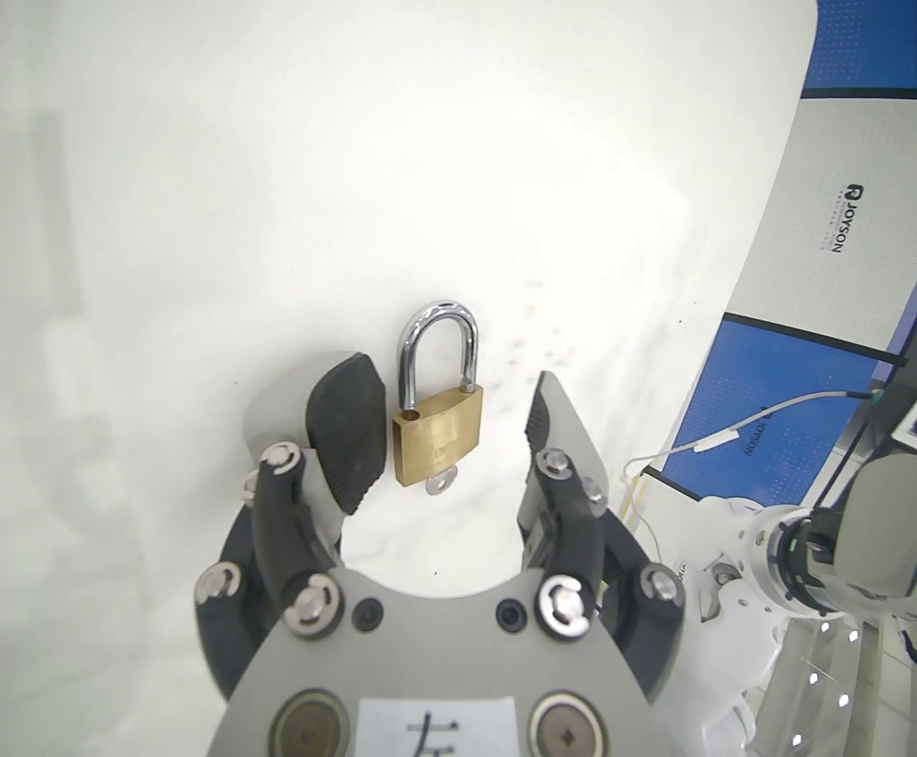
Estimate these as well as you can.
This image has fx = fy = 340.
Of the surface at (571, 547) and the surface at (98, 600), the surface at (98, 600) is lower.
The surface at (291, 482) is 1.5 in above the work surface.
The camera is 4.1 in above the work surface.
